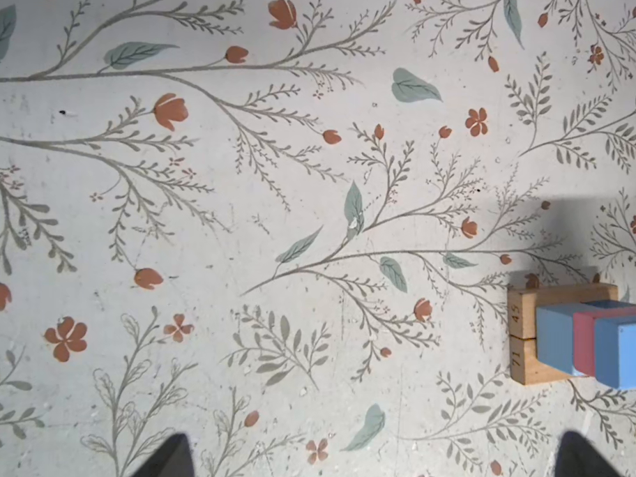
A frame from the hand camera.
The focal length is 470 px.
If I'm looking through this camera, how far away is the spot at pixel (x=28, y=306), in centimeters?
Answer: It's 22.4 centimeters away.
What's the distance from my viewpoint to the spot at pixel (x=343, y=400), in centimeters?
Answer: I'd estimate 26.0 centimeters.
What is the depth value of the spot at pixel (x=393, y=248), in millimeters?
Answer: Roughly 264 millimeters.
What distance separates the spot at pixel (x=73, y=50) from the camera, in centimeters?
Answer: Approximately 22.2 centimeters.
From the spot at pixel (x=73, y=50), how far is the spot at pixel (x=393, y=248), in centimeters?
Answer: It's about 18.1 centimeters.
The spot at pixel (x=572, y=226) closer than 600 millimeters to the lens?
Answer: yes
